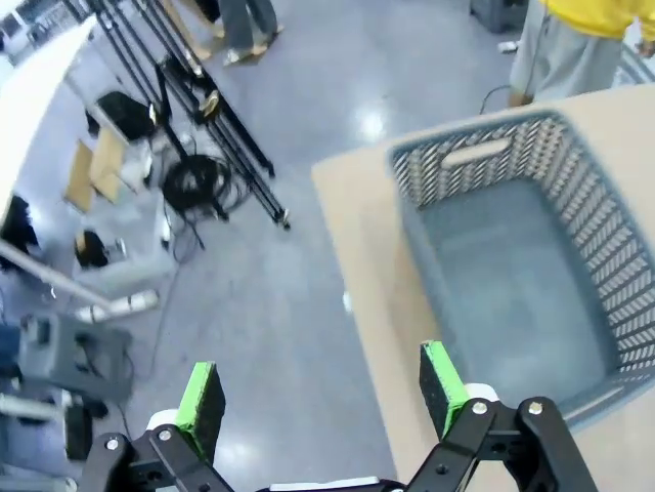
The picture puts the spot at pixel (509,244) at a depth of 1.3 feet.
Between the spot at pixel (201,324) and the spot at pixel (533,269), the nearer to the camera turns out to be the spot at pixel (533,269).
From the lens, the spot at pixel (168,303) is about 4.9 feet away.
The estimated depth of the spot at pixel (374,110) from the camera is 5.7 feet.
